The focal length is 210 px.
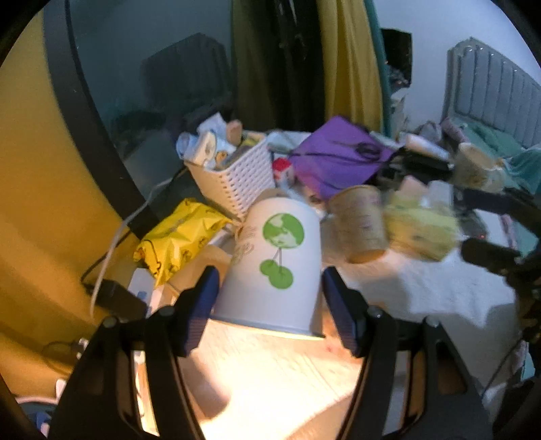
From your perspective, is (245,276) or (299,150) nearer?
(245,276)

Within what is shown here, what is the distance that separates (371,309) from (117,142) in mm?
501

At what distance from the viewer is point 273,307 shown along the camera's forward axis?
9.0cm

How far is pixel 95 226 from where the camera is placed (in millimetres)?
172

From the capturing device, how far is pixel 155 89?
1.420 ft

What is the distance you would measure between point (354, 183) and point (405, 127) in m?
1.87

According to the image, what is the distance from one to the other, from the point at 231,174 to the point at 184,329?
21.9cm

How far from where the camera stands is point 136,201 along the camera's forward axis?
27.4 cm

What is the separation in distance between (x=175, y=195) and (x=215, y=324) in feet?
0.73

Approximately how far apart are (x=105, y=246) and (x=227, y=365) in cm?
20.1

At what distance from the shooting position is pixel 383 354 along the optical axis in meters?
0.05

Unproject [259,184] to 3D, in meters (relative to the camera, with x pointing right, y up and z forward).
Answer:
(-0.014, 0.054, 0.313)

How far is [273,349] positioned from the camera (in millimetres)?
208

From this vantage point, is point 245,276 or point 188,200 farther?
point 188,200

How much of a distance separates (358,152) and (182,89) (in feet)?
1.80

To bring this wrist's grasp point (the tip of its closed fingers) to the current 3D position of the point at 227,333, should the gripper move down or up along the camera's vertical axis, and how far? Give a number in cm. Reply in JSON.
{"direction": "down", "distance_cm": 10.7}

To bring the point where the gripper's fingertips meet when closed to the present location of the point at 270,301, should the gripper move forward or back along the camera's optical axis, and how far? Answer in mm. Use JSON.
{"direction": "back", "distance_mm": 39}

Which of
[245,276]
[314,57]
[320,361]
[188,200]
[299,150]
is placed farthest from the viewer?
[314,57]

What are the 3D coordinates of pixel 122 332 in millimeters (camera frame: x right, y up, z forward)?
(-62, -47, 61)

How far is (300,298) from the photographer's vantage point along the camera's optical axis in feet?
0.32

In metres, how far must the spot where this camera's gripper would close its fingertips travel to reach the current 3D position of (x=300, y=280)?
0.03

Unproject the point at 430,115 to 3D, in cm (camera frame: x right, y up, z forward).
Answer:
(149.8, 96.2, 129.4)

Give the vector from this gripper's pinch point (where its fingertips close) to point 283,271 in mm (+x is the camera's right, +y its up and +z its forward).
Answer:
(7, 9, -27)

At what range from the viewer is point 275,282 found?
9.9 cm

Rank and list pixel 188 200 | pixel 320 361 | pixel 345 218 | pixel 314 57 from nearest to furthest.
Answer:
pixel 320 361 → pixel 345 218 → pixel 188 200 → pixel 314 57

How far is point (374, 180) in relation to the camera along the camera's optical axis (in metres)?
0.33

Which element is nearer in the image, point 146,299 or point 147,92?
point 146,299
